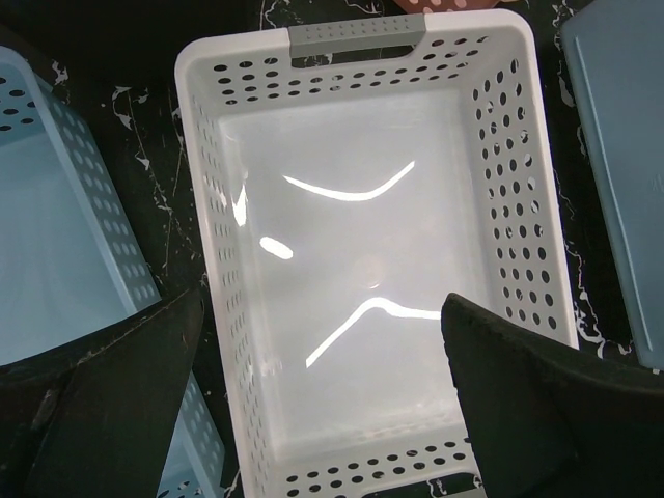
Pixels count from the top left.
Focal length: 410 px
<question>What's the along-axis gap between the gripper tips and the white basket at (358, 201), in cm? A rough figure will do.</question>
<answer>About 15 cm.</answer>
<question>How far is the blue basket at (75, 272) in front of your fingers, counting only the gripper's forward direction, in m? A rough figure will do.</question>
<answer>About 0.09 m.</answer>
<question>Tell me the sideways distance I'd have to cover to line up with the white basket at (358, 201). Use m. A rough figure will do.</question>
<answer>Right by 0.03 m.</answer>
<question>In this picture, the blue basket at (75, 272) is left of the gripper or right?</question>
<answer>Left.</answer>
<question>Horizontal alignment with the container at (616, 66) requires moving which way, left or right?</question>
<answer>Right.</answer>
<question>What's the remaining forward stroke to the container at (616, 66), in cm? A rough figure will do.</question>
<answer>About 19 cm.</answer>
